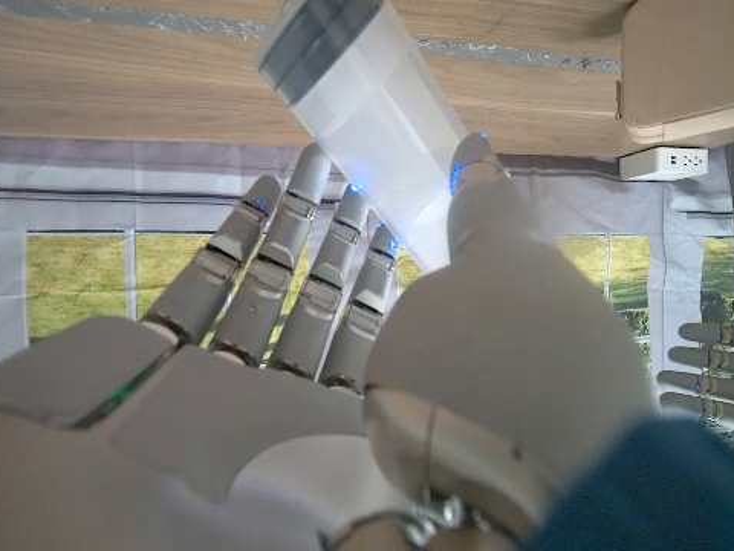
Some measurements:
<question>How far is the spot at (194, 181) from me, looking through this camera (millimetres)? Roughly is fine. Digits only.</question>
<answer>491</answer>
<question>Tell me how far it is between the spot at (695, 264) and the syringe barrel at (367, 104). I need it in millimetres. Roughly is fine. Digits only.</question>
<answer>977</answer>
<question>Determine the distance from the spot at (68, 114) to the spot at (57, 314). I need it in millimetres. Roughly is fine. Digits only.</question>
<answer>243</answer>
